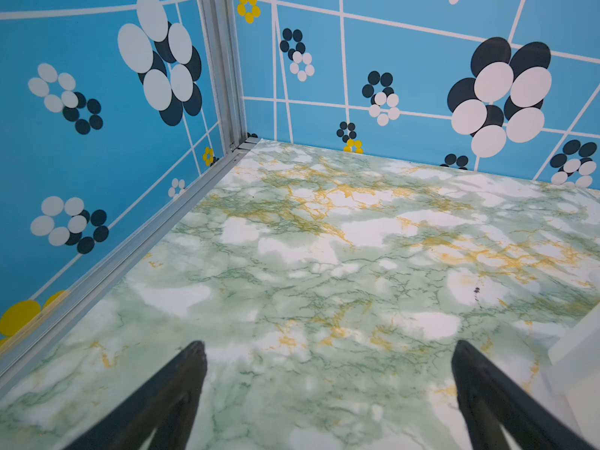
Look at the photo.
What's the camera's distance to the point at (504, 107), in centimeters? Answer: 37.7 cm
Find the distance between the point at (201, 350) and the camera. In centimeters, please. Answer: 10.5 cm
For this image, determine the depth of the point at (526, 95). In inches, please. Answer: 14.2 in
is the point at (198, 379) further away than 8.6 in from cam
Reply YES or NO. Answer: NO
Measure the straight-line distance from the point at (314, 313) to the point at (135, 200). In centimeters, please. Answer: 26.0 cm
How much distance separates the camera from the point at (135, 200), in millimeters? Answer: 330 mm
